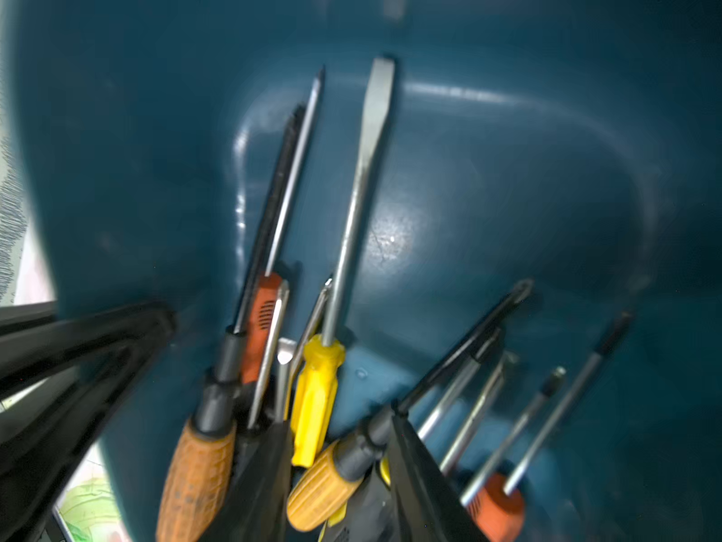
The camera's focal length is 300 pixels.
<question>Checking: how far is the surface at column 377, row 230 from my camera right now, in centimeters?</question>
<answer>around 11.1 cm</answer>
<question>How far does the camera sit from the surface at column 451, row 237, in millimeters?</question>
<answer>around 106 mm</answer>
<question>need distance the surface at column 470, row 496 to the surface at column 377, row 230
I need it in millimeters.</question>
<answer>around 103 mm</answer>
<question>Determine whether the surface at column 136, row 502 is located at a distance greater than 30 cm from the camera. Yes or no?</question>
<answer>no</answer>
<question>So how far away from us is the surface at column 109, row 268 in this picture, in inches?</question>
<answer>around 3.4 in</answer>
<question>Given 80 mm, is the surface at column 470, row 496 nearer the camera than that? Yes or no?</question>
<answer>no</answer>
